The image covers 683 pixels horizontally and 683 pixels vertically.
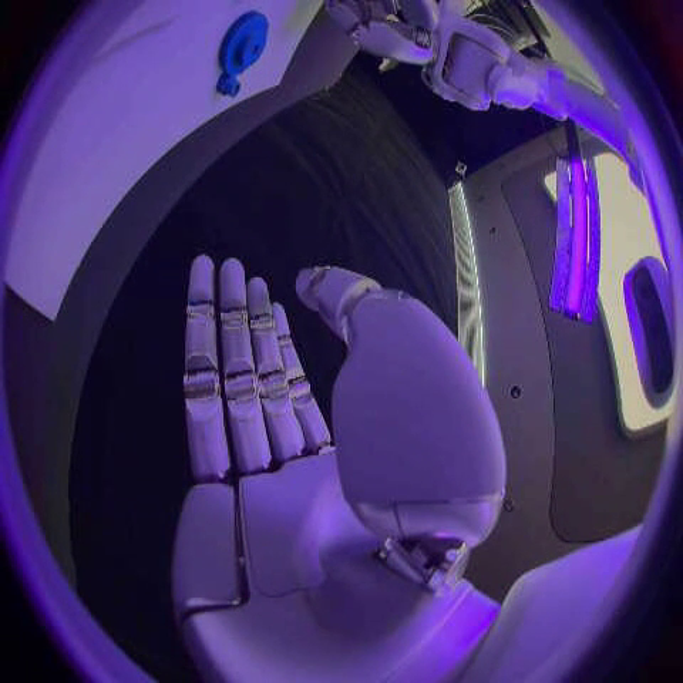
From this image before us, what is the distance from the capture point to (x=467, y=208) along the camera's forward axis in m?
1.913

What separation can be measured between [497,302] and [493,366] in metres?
0.513

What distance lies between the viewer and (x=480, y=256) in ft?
5.580

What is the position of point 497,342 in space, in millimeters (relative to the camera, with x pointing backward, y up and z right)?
(-1403, -2, 1475)

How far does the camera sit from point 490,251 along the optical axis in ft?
5.262

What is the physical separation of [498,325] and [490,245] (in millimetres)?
766

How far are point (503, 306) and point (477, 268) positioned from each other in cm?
48.6

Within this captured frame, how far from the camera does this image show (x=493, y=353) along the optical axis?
1415 mm

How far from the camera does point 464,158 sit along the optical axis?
5.761 ft

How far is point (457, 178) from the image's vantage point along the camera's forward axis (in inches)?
79.61

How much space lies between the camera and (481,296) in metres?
1.618

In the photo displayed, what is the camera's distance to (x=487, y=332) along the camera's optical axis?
1.504 metres

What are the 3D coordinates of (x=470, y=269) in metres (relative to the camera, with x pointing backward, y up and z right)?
(-1.732, 0.628, 1.447)

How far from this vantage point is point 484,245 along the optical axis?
5.473 feet

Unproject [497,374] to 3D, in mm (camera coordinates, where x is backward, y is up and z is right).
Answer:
(-1343, -234, 1421)

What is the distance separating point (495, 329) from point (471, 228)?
1095mm
